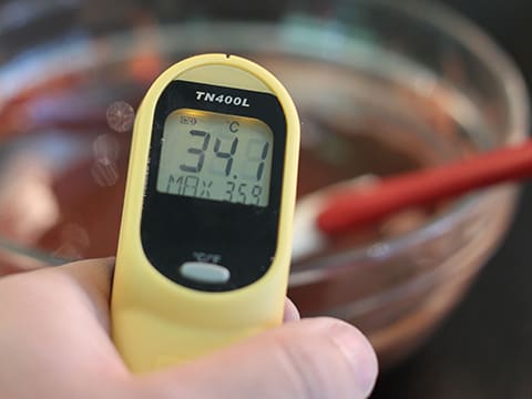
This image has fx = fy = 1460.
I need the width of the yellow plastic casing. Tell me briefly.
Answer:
roughly 4.0 cm
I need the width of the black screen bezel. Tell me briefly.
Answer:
roughly 3.2 cm
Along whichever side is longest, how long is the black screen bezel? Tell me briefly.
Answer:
4.8 cm, roughly.
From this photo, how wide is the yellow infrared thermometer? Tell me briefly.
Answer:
4.0 cm, roughly.
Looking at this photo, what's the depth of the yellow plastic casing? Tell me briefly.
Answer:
34.1 cm or so.
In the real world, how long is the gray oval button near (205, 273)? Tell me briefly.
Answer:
Maybe 1.2 cm.
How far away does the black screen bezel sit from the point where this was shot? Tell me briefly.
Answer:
35.1 cm or so.
